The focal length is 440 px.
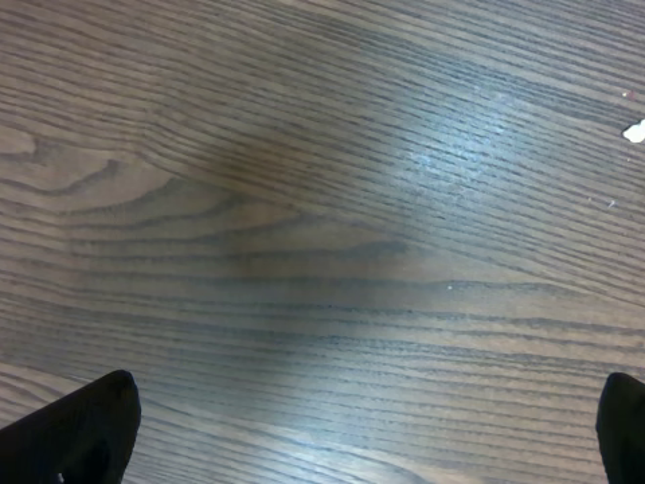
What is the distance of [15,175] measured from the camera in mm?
224

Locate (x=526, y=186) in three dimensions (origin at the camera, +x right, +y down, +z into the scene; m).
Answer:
(0.100, -0.027, 0.206)

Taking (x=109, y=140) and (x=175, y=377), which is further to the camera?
(x=175, y=377)

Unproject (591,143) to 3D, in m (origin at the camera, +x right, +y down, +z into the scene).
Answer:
(0.130, -0.048, 0.200)

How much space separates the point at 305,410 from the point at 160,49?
0.195m

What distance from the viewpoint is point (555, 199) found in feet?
0.678

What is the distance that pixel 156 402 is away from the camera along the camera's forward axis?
24.5cm

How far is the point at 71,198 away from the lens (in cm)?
22.5

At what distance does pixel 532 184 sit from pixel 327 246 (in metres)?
0.106

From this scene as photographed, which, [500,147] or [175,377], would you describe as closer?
[500,147]

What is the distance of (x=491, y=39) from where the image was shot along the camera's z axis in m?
0.194

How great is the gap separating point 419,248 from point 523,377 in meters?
0.093

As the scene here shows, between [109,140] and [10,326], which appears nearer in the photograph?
[109,140]

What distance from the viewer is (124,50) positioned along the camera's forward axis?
208mm

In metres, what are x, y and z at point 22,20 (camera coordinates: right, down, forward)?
(-0.135, -0.100, 0.209)

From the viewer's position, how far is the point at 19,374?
9.74 inches

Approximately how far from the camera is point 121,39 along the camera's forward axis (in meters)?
0.207

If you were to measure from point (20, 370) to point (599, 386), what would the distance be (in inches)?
12.35

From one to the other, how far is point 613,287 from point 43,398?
1.019 feet

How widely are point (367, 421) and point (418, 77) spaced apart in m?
0.181

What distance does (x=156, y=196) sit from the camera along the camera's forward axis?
22.1 centimetres
